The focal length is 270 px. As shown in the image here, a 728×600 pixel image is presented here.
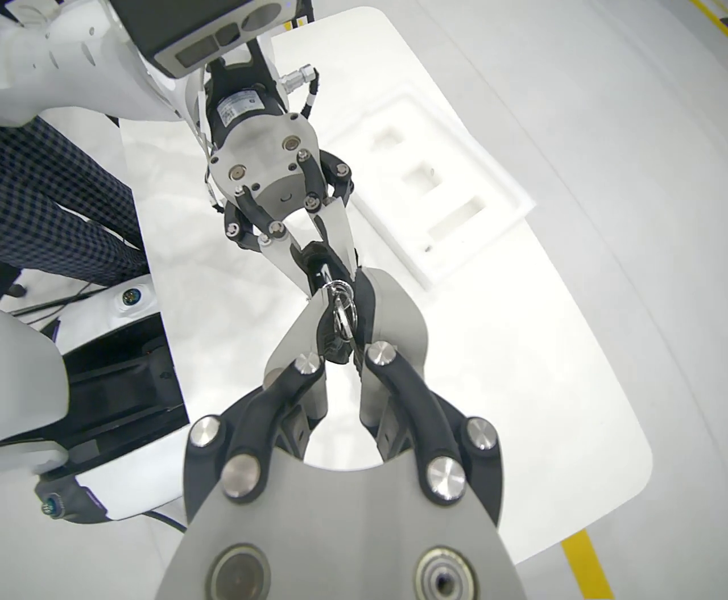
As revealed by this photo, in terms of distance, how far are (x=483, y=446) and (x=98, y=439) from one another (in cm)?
96.2

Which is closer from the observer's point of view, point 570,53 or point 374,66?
point 374,66

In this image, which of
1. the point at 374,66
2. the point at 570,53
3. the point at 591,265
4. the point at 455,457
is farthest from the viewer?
the point at 570,53

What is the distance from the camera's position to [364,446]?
376 mm

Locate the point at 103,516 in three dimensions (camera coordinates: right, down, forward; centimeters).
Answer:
(-63.7, 58.7, 60.5)

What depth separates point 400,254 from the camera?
1.364ft

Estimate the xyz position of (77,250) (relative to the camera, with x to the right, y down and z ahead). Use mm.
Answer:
(-706, -90, 647)

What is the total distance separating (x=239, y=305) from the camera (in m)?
0.430

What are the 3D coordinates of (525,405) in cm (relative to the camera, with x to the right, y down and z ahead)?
(24.5, 17.2, 37.3)

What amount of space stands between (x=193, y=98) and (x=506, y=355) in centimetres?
46.4

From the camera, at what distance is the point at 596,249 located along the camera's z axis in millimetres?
1072

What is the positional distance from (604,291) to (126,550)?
2156 millimetres

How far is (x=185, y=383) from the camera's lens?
40.7 centimetres

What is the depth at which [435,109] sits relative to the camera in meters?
0.441

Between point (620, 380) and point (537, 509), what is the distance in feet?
3.159

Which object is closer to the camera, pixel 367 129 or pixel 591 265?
pixel 367 129

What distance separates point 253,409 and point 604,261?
146.0 cm

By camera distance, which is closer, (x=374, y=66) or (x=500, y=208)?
(x=500, y=208)

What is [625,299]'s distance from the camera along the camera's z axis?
1014 millimetres

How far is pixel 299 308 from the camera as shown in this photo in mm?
424

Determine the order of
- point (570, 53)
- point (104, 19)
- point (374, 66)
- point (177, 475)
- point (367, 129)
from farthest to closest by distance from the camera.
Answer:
1. point (570, 53)
2. point (177, 475)
3. point (374, 66)
4. point (367, 129)
5. point (104, 19)

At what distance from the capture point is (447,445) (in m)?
0.063

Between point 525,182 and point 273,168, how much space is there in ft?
4.383
